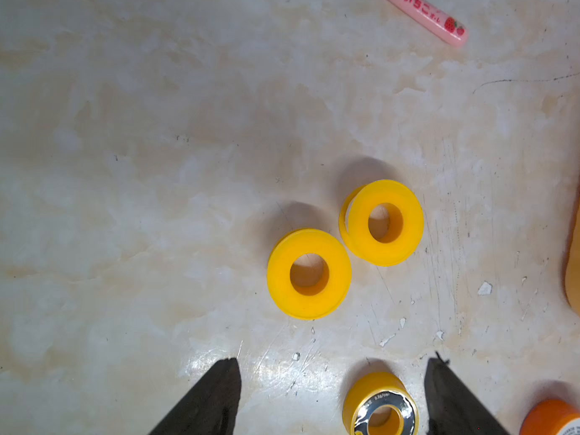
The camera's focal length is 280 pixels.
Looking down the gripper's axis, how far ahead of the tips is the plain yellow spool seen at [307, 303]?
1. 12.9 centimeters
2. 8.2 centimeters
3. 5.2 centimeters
2

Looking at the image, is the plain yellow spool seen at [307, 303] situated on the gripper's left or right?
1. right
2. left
2

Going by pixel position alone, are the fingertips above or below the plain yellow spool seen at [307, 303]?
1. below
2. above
1

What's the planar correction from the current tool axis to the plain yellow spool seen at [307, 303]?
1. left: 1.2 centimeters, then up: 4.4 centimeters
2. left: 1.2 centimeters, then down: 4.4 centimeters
2

